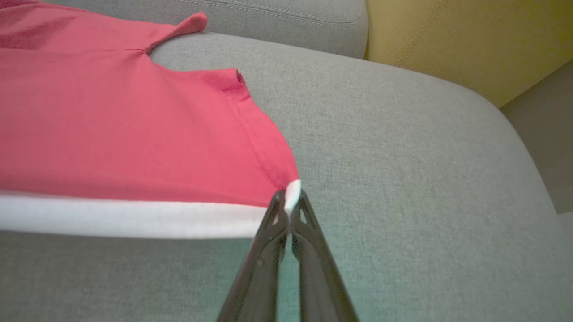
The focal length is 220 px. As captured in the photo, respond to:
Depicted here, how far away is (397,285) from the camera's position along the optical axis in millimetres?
157

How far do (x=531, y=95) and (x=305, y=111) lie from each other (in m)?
0.514

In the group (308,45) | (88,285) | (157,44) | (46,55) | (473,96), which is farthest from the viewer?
(308,45)

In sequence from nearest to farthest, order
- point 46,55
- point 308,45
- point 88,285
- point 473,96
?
point 88,285 < point 46,55 < point 473,96 < point 308,45

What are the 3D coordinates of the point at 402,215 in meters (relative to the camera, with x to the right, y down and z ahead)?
(0.095, 0.030, 0.182)

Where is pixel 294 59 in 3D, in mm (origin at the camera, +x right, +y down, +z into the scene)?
(9, -135, 249)

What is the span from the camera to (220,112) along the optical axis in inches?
7.14

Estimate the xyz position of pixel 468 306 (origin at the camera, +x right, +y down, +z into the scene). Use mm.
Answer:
(138, 97, 163)

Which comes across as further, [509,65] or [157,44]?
[509,65]

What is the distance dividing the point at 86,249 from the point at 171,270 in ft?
0.167

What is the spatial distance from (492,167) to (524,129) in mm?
325

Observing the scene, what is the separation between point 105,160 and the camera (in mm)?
141

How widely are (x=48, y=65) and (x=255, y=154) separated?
0.628 ft

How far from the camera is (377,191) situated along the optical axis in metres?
0.186

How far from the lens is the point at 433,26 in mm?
317

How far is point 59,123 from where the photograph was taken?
0.484ft

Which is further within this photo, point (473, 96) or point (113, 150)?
point (473, 96)

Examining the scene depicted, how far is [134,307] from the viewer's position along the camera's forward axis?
0.397 feet

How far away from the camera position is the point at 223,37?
0.812ft

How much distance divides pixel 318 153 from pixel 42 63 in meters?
0.242

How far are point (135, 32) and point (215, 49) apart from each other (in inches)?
3.21

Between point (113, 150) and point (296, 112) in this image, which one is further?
point (296, 112)

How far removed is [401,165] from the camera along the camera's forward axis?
205 mm
